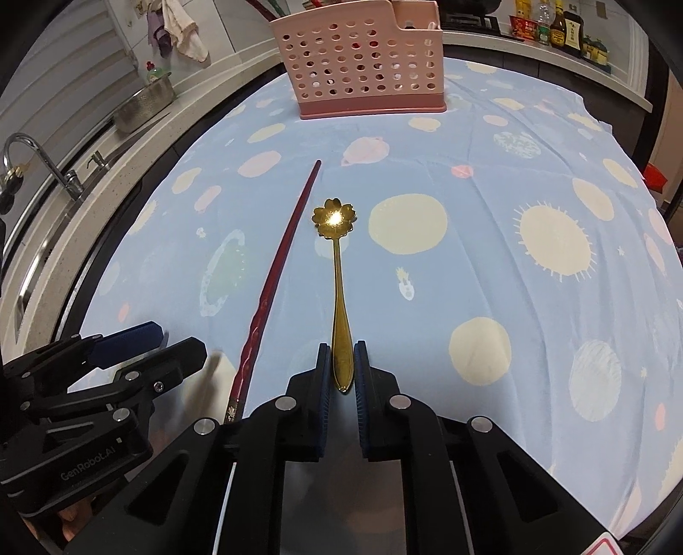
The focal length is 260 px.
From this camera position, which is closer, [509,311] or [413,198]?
[509,311]

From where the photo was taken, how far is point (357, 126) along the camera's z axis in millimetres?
248

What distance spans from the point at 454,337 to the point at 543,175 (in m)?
0.17

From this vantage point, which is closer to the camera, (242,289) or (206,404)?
(206,404)

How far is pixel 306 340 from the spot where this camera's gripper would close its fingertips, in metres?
0.02

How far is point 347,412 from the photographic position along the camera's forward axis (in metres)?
0.11

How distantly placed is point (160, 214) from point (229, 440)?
0.30 metres

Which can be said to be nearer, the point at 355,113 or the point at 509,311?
the point at 509,311

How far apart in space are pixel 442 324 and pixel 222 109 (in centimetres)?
61.0

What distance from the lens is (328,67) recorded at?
22.1 centimetres

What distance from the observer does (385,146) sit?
8.49 inches

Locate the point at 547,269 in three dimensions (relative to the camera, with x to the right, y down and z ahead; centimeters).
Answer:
(12.5, -1.1, 12.6)

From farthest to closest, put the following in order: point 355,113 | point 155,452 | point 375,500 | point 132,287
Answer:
1. point 355,113
2. point 132,287
3. point 155,452
4. point 375,500

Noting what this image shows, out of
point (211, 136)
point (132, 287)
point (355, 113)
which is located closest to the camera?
point (132, 287)

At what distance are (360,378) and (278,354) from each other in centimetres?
5.8

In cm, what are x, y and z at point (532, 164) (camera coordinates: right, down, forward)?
(17.0, -11.0, 17.4)

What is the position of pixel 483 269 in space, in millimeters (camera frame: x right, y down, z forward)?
(80, -10, 137)

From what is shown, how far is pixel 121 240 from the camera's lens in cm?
27.6

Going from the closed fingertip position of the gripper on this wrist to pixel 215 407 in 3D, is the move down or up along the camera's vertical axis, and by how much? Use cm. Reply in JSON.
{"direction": "down", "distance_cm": 3.2}

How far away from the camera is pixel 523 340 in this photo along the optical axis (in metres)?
0.11

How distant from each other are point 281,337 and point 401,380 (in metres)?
0.07

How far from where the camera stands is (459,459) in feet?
0.20

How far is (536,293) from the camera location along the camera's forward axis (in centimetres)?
12.1

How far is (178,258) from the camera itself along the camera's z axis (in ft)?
0.66

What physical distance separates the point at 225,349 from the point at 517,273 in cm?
17.8

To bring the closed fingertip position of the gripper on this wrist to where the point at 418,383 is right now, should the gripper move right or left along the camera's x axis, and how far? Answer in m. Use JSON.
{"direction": "right", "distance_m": 0.034}

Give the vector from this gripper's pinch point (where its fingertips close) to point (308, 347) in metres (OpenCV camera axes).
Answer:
(-0.019, -0.005, 0.006)
